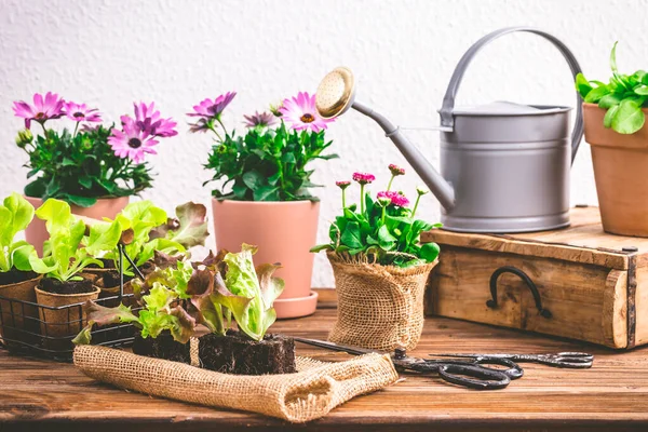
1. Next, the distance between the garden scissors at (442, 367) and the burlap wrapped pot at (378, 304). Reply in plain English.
Best guess: 0.13 metres.
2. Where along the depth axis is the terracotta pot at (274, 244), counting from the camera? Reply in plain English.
Roughly 1.70 metres from the viewpoint.
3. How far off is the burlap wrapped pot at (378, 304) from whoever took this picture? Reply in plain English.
The burlap wrapped pot at (378, 304) sits about 1.56 metres away.
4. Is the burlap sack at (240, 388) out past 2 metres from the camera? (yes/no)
No
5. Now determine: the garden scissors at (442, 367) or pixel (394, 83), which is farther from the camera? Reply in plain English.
Pixel (394, 83) lies farther out.
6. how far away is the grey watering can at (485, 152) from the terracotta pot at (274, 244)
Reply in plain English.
approx 0.28 metres
